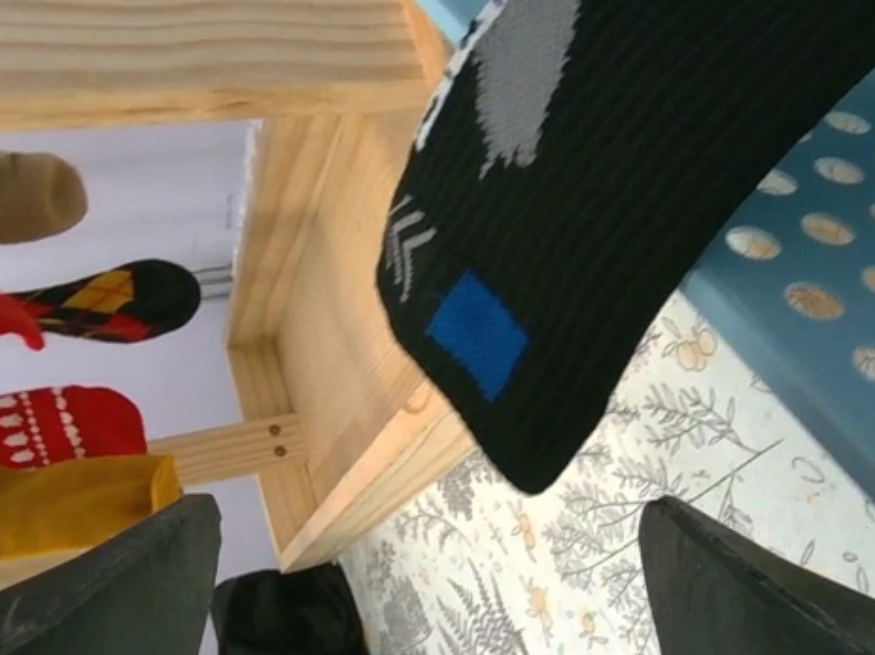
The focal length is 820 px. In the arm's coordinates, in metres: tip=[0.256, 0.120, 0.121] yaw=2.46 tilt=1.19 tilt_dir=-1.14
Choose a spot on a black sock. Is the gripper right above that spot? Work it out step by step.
Black sock: pixel (647, 163)
Going straight down, the gripper lands at: (507, 498)
Offset right in the image ~ 0.008 m
Offset up in the image ~ 0.061 m
Image right, in the arm's axes = (cos(yaw), sin(yaw)) = (cos(2.46), sin(2.46)) = (-0.777, 0.630)
Image up, in the arm's axes = (-sin(yaw), cos(yaw)) = (-0.630, -0.777)
Move = offset right * image right + offset up * image up = 0.008 * (-0.777, 0.630) + 0.061 * (-0.630, -0.777) = (-0.045, -0.042) m
New position = tip + move = (0.256, 0.120) + (-0.045, -0.042) = (0.211, 0.078) m
Length of the move = sqrt((-0.045)**2 + (-0.042)**2) = 0.062 m
Lined up (within 0.02 m)? 0.062 >= 0.02, so no
